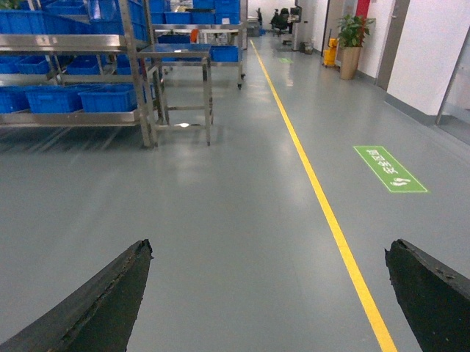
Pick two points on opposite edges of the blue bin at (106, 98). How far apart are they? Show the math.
Real size ~ 41.0 cm
Edge pixels: (81, 100), (136, 96)
Apparent size = sqrt((136 - 81)**2 + (100 - 96)**2) = 55 px
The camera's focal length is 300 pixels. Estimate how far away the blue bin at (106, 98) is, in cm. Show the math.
Depth = focal length * real size / apparent size = 300 * 41.0 / 55 = 223.6 cm
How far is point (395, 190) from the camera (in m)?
2.00
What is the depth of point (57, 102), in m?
2.26
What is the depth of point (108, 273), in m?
0.08
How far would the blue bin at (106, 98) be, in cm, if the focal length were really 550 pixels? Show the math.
Depth = focal length * real size / apparent size = 550 * 41.0 / 55 = 410.0 cm
